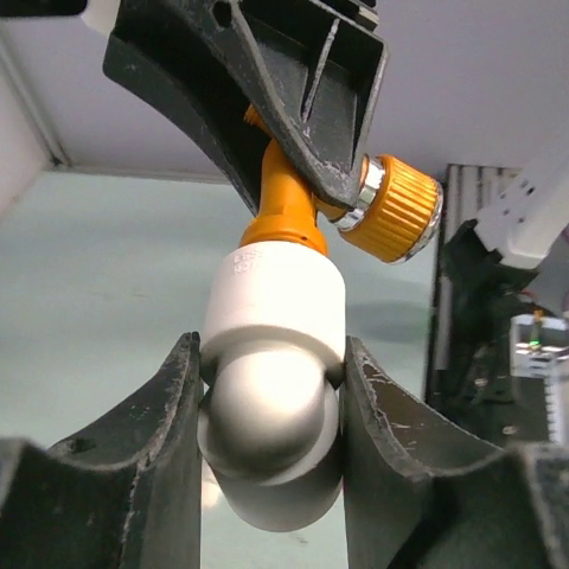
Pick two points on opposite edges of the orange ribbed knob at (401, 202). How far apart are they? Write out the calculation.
True size: about 3.6 cm
Edge pixels: (373, 254), (419, 172)
Size in the image = sqrt((419 - 373)^2 + (254 - 172)^2) = 94 px
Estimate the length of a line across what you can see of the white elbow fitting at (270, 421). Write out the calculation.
True size: about 7.0 cm
Edge pixels: (267, 529), (275, 242)
Size in the image = sqrt((275 - 267)^2 + (529 - 242)^2) = 287 px
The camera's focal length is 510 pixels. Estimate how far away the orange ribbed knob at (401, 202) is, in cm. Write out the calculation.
Distance from the camera = focal length * true size / size in the image = 510 * 3.6 / 94 = 19.5 cm
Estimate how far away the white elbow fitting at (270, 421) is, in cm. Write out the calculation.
Distance from the camera = focal length * true size / size in the image = 510 * 7.0 / 287 = 12.4 cm
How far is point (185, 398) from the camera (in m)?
0.097
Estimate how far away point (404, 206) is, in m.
0.193
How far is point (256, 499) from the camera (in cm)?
11.3
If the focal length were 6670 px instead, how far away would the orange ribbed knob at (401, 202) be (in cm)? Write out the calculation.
Distance from the camera = focal length * true size / size in the image = 6670 * 3.6 / 94 = 255.4 cm
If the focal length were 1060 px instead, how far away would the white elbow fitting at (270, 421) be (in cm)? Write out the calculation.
Distance from the camera = focal length * true size / size in the image = 1060 * 7.0 / 287 = 25.9 cm
